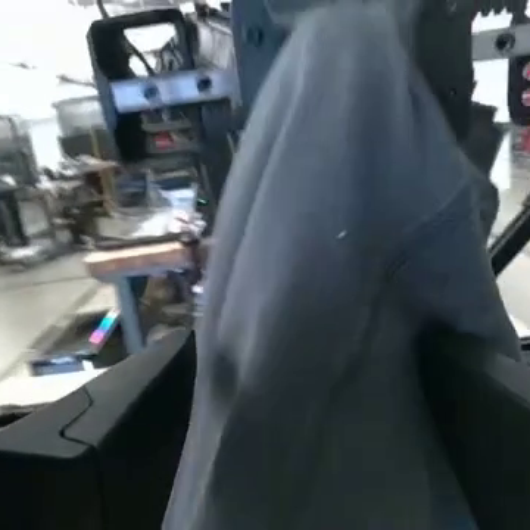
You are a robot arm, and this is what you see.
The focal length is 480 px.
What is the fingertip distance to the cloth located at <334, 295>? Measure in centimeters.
2.5
